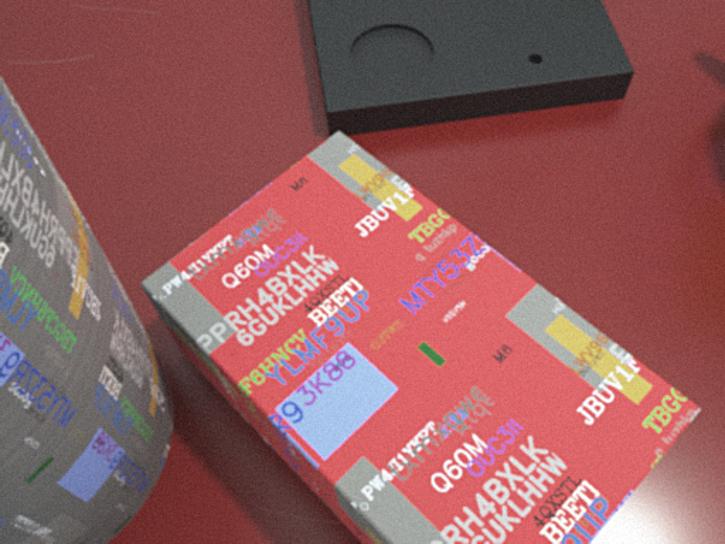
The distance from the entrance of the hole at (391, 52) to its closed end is 0.3 centimetres.
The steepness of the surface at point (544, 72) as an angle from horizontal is 0°.
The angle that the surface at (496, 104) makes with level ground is 90°.
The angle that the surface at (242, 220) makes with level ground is 0°.
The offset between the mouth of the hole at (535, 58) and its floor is 0.6 centimetres.
